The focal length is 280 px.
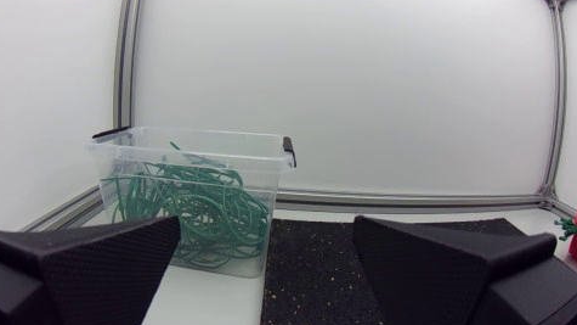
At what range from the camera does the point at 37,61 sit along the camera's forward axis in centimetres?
27.8

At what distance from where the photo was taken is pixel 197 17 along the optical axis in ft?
1.81

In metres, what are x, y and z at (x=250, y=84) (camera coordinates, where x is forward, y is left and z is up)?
(0.594, 0.083, 0.173)

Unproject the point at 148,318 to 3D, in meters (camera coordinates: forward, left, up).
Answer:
(0.244, 0.151, -0.177)

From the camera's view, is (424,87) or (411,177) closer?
(424,87)

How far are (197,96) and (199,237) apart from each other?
37.4 cm

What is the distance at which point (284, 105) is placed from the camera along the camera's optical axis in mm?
607

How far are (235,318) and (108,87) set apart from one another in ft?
1.79

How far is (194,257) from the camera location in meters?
0.35

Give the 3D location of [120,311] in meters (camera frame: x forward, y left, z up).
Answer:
(0.061, 0.047, -0.044)

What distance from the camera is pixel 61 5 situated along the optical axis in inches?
11.67

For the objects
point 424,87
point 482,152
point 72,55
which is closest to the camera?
point 72,55

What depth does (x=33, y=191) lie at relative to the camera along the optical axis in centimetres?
30.2

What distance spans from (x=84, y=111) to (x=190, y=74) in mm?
256

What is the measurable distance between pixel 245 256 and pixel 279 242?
0.10 m

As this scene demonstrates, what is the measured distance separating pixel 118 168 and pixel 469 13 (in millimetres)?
864

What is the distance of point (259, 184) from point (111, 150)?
0.20 metres

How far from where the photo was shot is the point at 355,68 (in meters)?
0.59

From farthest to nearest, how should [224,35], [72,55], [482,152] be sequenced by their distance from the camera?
[482,152]
[224,35]
[72,55]

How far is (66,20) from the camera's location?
1.053 feet

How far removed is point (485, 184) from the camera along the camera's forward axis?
0.67 metres

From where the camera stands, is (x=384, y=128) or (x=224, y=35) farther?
(x=384, y=128)
